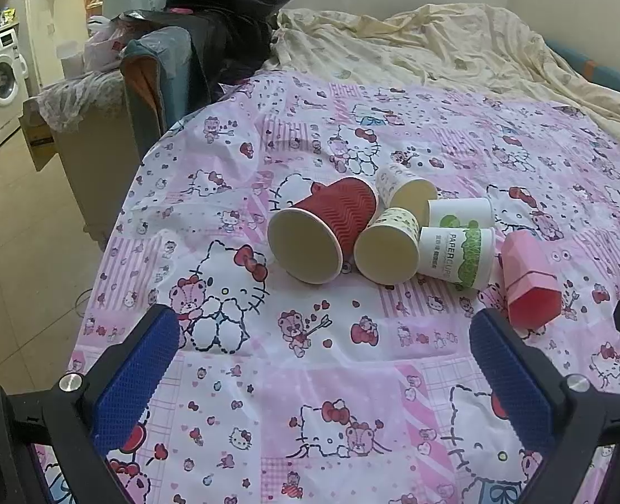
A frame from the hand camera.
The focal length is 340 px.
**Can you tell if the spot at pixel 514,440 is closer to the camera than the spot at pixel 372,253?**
Yes

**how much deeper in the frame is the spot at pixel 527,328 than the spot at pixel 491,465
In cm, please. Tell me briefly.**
It's 11.1cm deeper.

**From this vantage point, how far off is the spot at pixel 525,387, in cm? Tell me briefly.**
7.0cm.

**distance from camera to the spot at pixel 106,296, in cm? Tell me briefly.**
It's about 33.5cm away.

